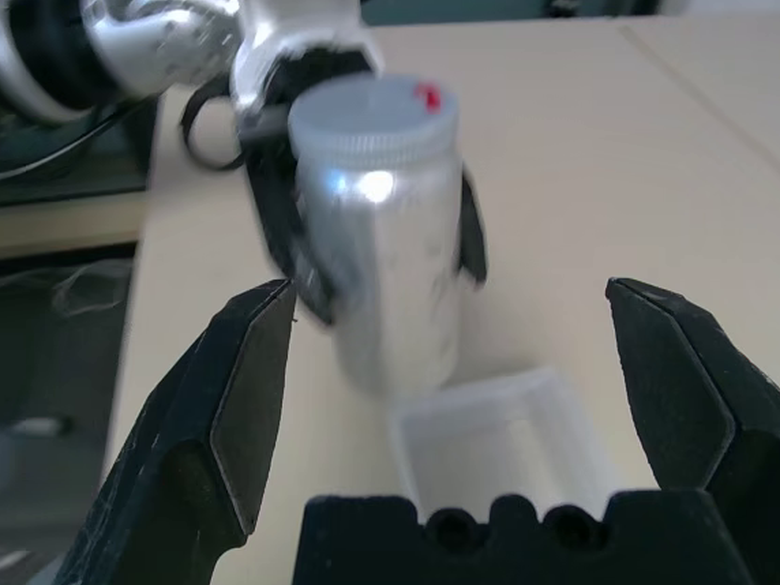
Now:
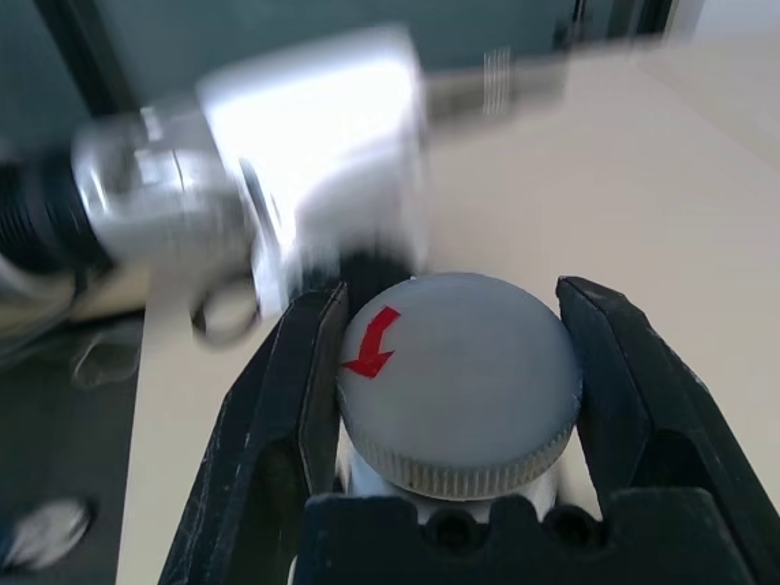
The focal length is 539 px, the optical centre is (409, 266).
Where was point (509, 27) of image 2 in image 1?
[507, 0]
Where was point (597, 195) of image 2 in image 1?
[563, 131]
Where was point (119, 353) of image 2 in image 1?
[100, 287]
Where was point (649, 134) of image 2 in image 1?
[619, 86]
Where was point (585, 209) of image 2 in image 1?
[550, 141]
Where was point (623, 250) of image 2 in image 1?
[580, 175]
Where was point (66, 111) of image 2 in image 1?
hidden
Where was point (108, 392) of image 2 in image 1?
[88, 321]
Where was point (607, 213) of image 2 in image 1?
[569, 145]
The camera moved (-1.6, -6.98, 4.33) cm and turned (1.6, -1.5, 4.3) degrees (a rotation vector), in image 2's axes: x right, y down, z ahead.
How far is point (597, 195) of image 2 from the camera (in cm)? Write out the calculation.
In image 1: (563, 131)
Lens distortion: small
Without the rotation = (563, 131) rotated by (-1.6, 1.5, -4.3) degrees = (567, 134)
Disparity in y = 134 − 195 = -61 px
Pixels from centre = 134 − 266 = -132 px
Depth = (focal length × move down − pixels from centre × move ahead) / disparity = (539 × (-6.98) − (-132) × 4.33) / (-61) = (-3762.22 − (-571.56)) / (-61) = -3190.66 / (-61) = 52.3 cm
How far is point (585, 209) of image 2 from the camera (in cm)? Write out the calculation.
In image 1: (550, 141)
Lens distortion: small
Without the rotation = (550, 141) rotated by (-1.6, 1.5, -4.3) degrees = (555, 145)
Disparity in y = 145 − 209 = -64 px
Pixels from centre = 145 − 266 = -121 px
Depth = (focal length × move down − pixels from centre × move ahead) / disparity = (539 × (-6.98) − (-121) × 4.33) / (-64) = (-3762.22 − (-523.93)) / (-64) = -3238.29 / (-64) = 50.6 cm
